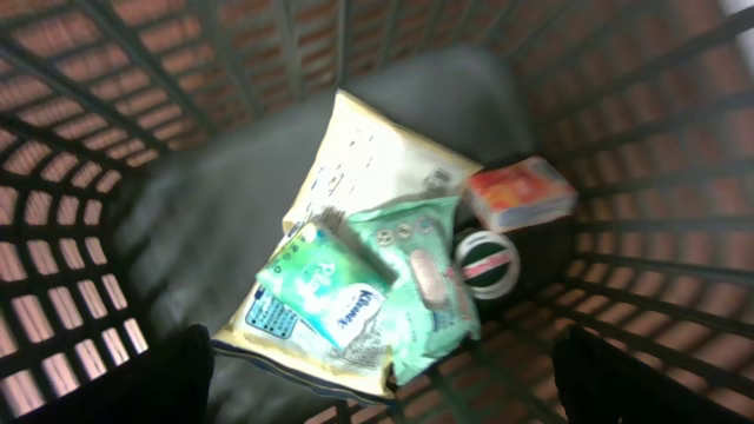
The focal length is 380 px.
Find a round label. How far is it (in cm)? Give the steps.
Position in the image: (488, 259)
Endpoints: (474, 232), (504, 293)
Size in pixels = √((504 − 474)² + (293 − 232)²) = 68 px
Physical size ≈ 5.7 cm
Depth = focal length × physical size / size in pixels = 380 × 5.7 / 68 = 31.9 cm
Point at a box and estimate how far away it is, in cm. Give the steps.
Position in the image: (522, 194)
Endpoints: (473, 208), (567, 181)
Size in pixels = √((567 − 473)² + (208 − 181)²) = 98 px
Physical size ≈ 8.1 cm
Depth = focal length × physical size / size in pixels = 380 × 8.1 / 98 = 31.4 cm
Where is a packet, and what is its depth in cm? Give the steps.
Position in the image: (404, 230)
Endpoints: (401, 204), (447, 353)
Size in pixels = √((447 − 401)² + (353 − 204)²) = 156 px
Physical size ≈ 11.3 cm
Depth = focal length × physical size / size in pixels = 380 × 11.3 / 156 = 27.5 cm
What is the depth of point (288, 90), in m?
0.282
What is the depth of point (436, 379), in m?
0.277
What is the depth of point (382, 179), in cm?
29.7
